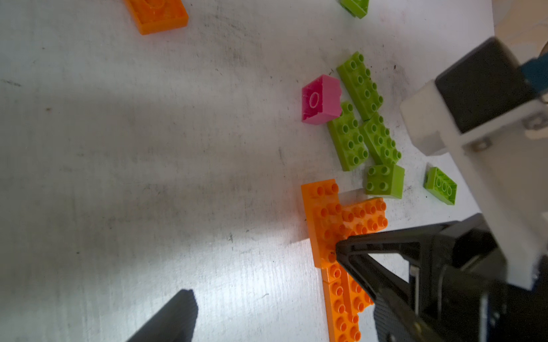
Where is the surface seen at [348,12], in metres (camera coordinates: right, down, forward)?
(0.084, -0.165, 0.248)

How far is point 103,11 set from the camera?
0.477 feet

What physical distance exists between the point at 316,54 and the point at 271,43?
0.169ft

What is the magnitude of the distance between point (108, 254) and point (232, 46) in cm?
16.1

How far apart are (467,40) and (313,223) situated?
461 mm

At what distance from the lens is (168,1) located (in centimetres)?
15.2

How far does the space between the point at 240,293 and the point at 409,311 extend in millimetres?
130

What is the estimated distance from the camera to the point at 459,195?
0.349 meters

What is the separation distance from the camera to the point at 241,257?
0.175 meters

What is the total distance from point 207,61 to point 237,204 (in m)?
0.104

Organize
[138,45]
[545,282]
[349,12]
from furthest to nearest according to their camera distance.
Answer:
[349,12] > [138,45] > [545,282]

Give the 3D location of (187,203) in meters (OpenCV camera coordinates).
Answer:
(-0.060, 0.022, 0.160)

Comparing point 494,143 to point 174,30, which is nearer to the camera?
point 494,143

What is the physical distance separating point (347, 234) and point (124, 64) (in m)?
0.210

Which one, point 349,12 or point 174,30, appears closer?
point 174,30

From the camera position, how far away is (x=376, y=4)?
0.893 feet

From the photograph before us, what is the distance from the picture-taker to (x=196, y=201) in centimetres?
16.2

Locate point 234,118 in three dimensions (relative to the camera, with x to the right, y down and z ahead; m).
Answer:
(-0.031, -0.038, 0.179)

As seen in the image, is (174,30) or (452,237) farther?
(174,30)

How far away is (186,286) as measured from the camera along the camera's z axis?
15.6 centimetres

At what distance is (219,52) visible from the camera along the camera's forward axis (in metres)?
0.177

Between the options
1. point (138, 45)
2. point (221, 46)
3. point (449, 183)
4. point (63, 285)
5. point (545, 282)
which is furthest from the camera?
point (449, 183)

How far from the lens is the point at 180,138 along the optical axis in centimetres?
16.1
